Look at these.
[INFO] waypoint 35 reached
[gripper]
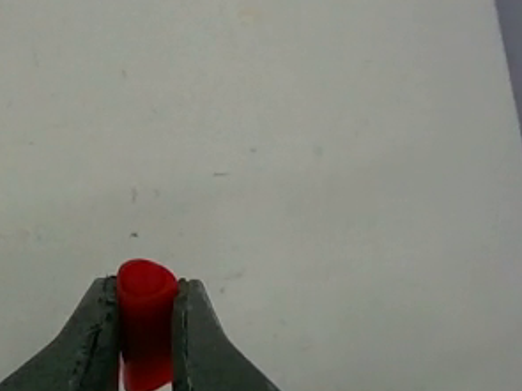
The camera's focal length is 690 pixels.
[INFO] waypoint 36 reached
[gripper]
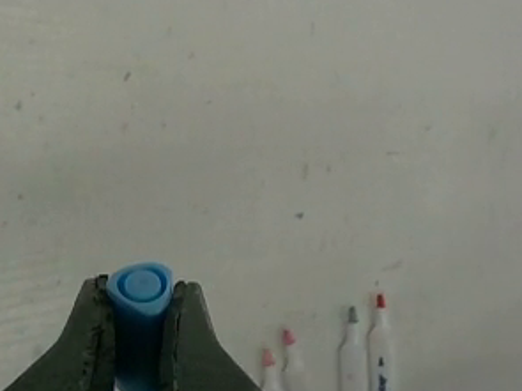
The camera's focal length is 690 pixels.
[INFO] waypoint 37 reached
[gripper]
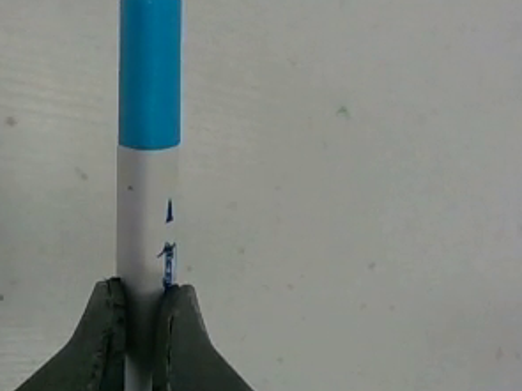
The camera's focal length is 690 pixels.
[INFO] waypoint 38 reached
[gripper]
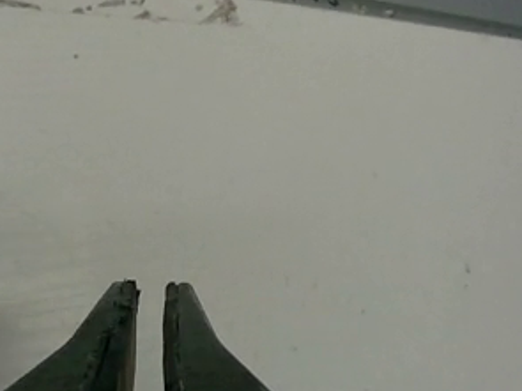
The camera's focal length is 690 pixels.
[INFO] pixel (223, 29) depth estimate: 25cm
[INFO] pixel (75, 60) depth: 21cm
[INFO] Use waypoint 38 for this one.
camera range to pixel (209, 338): 11cm
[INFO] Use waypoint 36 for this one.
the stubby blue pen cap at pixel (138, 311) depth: 12cm
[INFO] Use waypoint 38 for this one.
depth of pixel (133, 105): 22cm
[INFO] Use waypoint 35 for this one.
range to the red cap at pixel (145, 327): 13cm
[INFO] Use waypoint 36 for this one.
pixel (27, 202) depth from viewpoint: 23cm
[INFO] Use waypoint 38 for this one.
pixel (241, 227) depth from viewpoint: 24cm
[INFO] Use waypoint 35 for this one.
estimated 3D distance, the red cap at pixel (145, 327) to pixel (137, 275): 1cm
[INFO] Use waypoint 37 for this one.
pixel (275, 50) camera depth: 28cm
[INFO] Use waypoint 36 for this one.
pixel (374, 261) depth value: 35cm
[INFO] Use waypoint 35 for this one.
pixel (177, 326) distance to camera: 12cm
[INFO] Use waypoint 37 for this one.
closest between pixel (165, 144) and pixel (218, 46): pixel (165, 144)
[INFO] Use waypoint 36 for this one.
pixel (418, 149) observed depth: 37cm
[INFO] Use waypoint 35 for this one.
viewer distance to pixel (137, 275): 13cm
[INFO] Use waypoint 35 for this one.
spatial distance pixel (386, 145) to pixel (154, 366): 40cm
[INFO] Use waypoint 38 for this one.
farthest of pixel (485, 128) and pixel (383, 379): pixel (485, 128)
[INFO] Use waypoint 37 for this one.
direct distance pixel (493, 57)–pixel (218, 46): 16cm
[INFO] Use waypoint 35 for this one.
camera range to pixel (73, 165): 33cm
